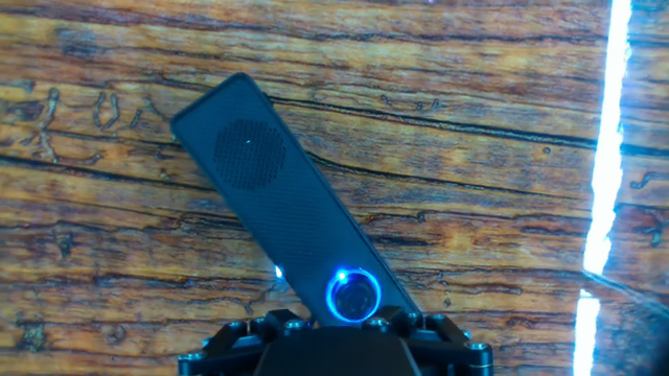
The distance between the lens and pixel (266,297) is 36.8 centimetres.
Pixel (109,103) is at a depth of 33.8 centimetres.
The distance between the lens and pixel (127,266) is 35.6 centimetres.
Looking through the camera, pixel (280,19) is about 33.8 centimetres away.
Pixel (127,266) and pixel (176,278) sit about 3.7 centimetres from each other.
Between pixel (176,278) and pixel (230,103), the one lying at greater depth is pixel (176,278).
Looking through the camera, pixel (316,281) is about 31.0 centimetres away.
